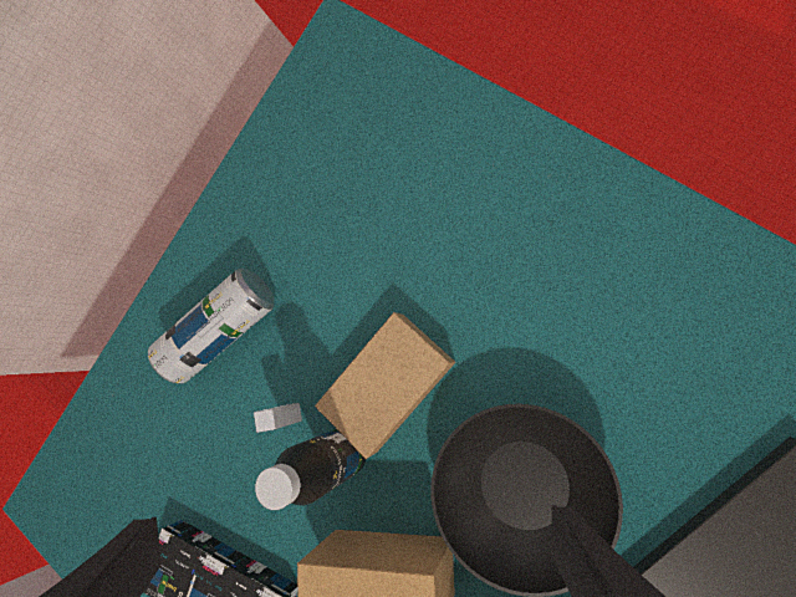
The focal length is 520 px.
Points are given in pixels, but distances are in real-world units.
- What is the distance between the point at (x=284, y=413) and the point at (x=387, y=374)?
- Approximately 4.3 inches
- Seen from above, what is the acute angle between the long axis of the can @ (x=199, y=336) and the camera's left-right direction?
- Approximately 37 degrees
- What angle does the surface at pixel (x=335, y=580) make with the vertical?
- Approximately 90 degrees
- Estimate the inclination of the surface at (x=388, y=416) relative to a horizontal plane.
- Approximately 0 degrees
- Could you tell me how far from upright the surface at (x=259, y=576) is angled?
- Approximately 1 degree
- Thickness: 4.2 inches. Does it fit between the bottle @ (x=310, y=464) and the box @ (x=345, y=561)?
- No
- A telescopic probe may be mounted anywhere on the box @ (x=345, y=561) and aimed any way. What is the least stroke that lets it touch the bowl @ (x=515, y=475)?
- Approximately 0.4 inches
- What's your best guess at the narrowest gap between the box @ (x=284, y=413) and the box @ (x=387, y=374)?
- Approximately 1.3 inches
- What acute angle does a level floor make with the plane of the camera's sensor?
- Approximately 17 degrees
